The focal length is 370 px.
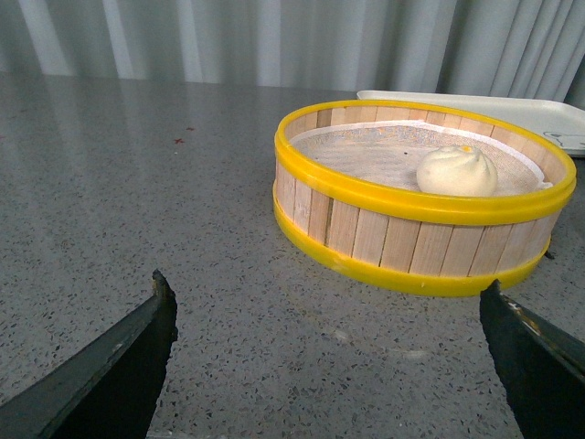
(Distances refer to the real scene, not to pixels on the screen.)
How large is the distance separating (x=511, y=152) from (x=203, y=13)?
1.939ft

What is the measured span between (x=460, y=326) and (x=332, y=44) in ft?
2.108

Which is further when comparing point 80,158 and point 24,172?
point 80,158

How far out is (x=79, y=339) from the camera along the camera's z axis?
18.6cm

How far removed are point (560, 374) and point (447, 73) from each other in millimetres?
778

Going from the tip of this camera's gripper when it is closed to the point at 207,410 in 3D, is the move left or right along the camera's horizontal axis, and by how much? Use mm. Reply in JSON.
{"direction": "left", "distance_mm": 46}

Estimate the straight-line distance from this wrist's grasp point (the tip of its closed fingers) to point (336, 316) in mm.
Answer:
111

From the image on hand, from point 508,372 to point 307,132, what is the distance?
0.286m

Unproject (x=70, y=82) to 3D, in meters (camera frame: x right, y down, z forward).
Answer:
(-0.431, -0.277, 0.705)

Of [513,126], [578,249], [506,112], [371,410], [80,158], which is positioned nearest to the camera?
[371,410]

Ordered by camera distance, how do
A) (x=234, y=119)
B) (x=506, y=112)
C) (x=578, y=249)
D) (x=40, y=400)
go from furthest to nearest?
(x=506, y=112) > (x=234, y=119) > (x=578, y=249) > (x=40, y=400)

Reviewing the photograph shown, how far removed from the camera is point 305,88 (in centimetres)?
73.3

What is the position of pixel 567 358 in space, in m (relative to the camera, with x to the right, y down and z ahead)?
(0.055, 0.026, 0.072)

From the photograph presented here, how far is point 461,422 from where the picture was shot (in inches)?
6.17

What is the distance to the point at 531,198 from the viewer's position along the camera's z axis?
0.662 ft

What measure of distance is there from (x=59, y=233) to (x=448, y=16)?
2.322 feet

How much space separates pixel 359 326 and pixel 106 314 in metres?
0.141

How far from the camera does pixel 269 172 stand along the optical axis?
370mm

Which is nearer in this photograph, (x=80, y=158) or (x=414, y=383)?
(x=414, y=383)

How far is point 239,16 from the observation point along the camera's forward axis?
687 millimetres

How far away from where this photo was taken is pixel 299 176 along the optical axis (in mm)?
233

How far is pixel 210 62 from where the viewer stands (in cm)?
70.9

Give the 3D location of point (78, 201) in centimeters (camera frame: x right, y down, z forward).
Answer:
(-18.1, -2.0, 30.7)

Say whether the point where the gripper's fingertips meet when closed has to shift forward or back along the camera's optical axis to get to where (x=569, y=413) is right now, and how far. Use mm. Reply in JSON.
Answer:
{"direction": "back", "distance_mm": 30}

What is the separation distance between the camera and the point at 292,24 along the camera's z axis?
676 millimetres

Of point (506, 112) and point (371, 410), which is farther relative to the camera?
point (506, 112)

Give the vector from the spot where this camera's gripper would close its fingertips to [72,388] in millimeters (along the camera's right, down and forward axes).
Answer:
(-47, 7, -38)
